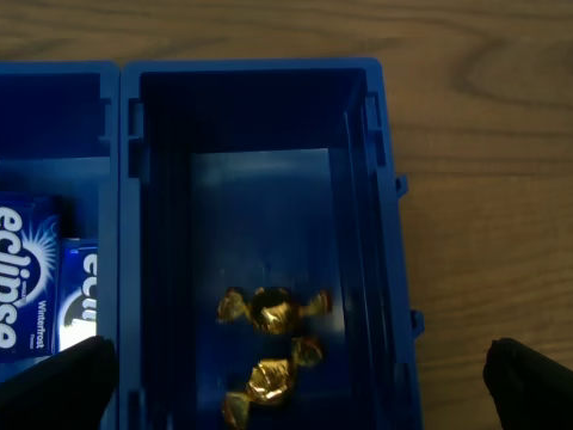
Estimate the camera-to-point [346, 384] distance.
0.205 m

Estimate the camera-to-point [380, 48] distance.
0.255 m

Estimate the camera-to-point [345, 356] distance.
0.208 m

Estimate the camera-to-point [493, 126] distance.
0.250 m

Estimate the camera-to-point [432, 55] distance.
0.257 m

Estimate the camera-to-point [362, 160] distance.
0.159 m

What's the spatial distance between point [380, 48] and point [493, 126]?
0.090 m

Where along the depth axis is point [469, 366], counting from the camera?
0.217 m

